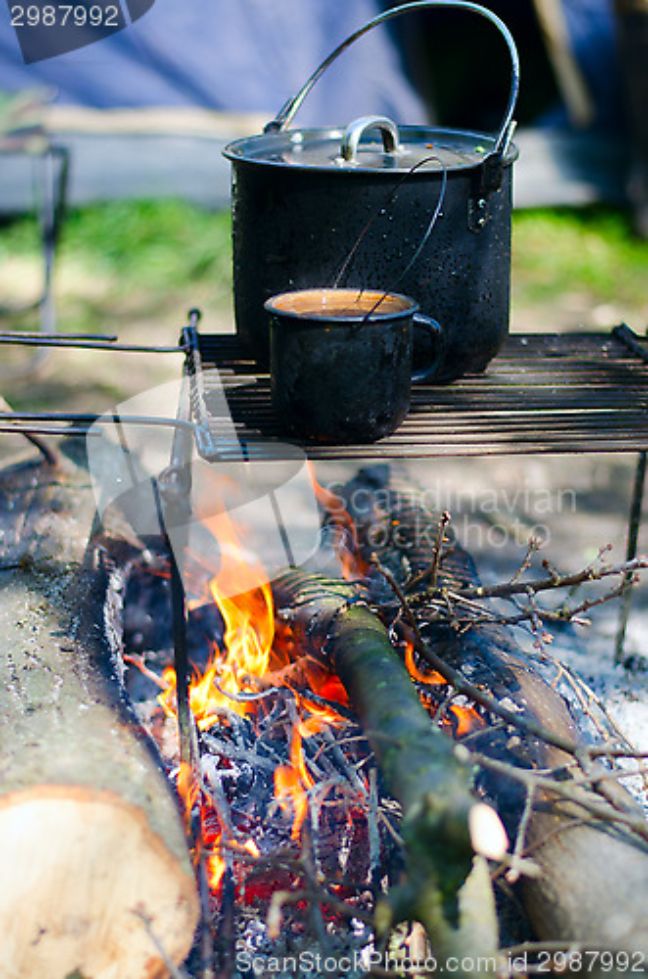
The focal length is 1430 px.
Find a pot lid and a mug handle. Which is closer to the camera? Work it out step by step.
Pot lid: pixel (369, 147), depth ~ 104.3 cm
Mug handle: pixel (435, 345), depth ~ 94.8 cm
Compare the depths: 94.8 < 104.3
Closer to the camera: mug handle
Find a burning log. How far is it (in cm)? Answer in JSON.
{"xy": [400, 756], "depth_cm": 80.5}
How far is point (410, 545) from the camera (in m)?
1.170
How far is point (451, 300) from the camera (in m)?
0.963
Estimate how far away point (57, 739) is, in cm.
86.5
